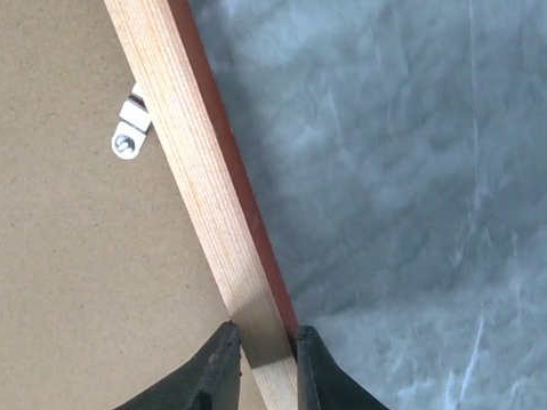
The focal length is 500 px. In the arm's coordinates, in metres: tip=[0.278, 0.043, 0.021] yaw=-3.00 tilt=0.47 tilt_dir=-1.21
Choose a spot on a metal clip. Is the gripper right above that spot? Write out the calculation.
Metal clip: at (133, 117)
Spot straight below the gripper: (270, 330)
Error right in the image ≈ -0.038 m
Error up in the image ≈ 0.061 m
Image right, in the arm's axes = (cos(yaw), sin(yaw)) = (cos(-3.00), sin(-3.00)) = (-0.990, -0.141)
Image up, in the arm's axes = (-sin(yaw), cos(yaw)) = (0.141, -0.990)
Move = error right × image right + error up × image up = -0.038 × (-0.990, -0.141) + 0.061 × (0.141, -0.990) = (0.046, -0.055) m
Target = tip + move = (0.278, 0.043) + (0.046, -0.055) = (0.324, -0.012) m
Distance to move = √(0.046² + (-0.055)²) = 0.072 m
Lined up (within 0.02 m)? 0.072 ≥ 0.02, so no
